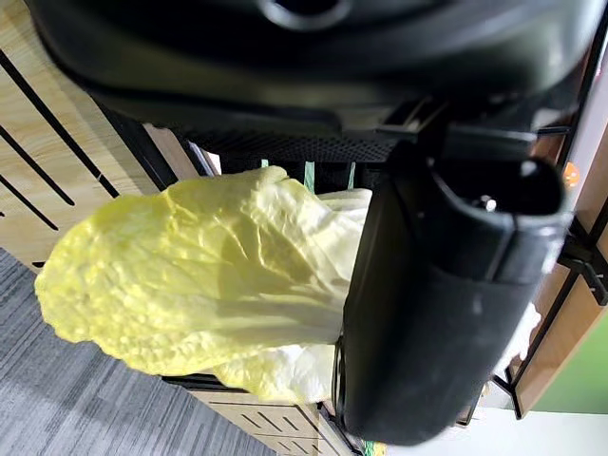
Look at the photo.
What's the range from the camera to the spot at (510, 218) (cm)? Maybe 4.4 centimeters.
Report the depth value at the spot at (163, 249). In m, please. Roughly 0.107 meters from the viewpoint.
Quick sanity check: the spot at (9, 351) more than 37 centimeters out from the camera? Yes.
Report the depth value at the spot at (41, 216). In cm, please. About 46.4 centimeters from the camera.
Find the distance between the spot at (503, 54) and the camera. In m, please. That's 0.040 meters.
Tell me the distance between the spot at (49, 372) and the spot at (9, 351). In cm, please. About 10.9 centimeters.
